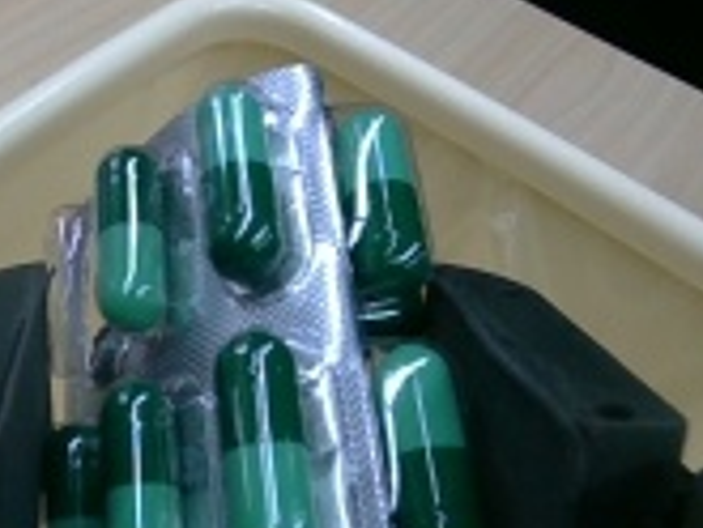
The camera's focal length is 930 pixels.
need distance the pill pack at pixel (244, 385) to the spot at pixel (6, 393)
22 millimetres

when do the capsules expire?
can't tell from the photo

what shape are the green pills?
rounded-end cylinders, capsule shaped

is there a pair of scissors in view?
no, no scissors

